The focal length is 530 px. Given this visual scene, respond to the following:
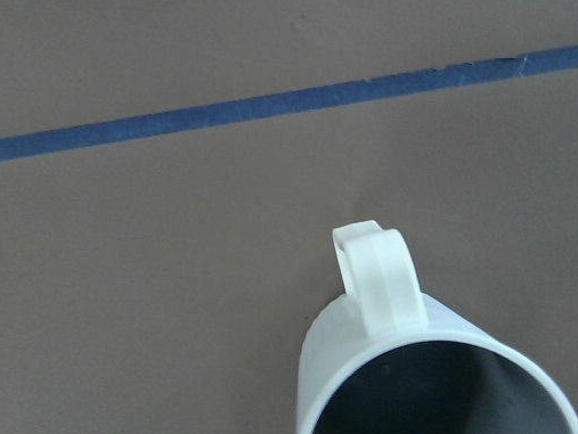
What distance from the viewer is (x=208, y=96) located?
0.24 metres

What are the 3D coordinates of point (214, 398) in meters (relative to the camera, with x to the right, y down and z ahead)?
(-0.034, 0.082, 0.245)

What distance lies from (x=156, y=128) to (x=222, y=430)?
0.14 metres

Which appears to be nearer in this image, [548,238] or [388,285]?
[388,285]

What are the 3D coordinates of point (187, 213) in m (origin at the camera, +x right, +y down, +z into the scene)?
(-0.046, -0.002, 0.240)

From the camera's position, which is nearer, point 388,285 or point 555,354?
point 388,285

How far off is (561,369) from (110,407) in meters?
0.21

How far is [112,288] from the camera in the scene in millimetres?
243

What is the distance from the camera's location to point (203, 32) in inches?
9.26

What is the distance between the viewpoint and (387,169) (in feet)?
0.78

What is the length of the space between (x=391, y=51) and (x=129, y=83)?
11.8cm

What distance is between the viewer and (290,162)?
238 millimetres

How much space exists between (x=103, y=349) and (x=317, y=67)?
16.0 centimetres

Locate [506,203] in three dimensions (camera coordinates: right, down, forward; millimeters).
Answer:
(99, -6, 238)

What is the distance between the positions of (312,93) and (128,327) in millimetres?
135

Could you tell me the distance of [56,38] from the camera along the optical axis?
0.24 metres

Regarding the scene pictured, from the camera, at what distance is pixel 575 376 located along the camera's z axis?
0.796ft

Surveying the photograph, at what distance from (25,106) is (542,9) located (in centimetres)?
23.6

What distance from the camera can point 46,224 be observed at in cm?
24.1

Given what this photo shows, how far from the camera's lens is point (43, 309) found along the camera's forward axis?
0.24m
